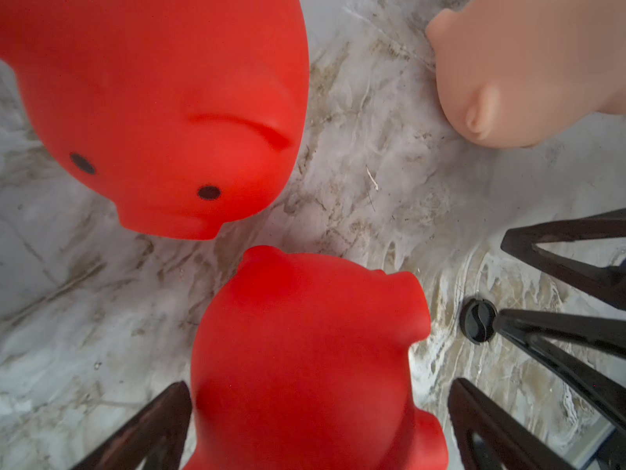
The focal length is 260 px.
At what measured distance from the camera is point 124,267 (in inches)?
6.12

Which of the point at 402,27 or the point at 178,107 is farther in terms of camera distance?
the point at 402,27

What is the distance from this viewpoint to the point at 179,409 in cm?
8.8

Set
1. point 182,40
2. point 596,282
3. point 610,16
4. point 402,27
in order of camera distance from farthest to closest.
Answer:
1. point 402,27
2. point 596,282
3. point 610,16
4. point 182,40

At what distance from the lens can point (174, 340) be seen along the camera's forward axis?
161 millimetres

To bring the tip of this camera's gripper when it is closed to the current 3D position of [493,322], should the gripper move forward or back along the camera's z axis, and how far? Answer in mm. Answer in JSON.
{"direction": "forward", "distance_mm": 33}

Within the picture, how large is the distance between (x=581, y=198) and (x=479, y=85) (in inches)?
8.09

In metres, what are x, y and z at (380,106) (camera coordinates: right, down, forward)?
(0.052, -0.091, 0.203)

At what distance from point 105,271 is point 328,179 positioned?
5.72 inches

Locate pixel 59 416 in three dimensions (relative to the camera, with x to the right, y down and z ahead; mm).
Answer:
(-138, 93, 145)

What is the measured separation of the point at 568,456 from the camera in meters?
0.243

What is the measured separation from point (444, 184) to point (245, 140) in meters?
0.185

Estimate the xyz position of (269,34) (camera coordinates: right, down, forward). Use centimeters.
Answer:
(-1.4, -5.9, 8.6)

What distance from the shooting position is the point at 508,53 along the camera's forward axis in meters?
0.144

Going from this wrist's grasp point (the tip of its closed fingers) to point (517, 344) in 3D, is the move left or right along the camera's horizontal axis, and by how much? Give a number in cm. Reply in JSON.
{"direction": "right", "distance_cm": 9.6}

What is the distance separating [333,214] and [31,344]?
0.605 ft

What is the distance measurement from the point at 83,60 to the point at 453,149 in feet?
0.763

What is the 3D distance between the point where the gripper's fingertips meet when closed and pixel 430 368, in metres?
0.153

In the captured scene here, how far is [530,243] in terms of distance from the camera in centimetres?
15.0

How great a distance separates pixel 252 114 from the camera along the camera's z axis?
72 millimetres

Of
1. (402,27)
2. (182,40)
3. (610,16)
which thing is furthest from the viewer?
(402,27)

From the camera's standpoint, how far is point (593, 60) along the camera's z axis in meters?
0.136

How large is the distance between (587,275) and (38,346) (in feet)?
1.023

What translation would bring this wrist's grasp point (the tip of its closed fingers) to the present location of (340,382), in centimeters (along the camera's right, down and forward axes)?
(0.6, -0.9, -1.1)

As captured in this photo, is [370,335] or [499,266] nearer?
[370,335]

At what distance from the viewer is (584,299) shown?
256mm

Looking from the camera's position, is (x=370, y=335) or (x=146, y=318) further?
(x=146, y=318)
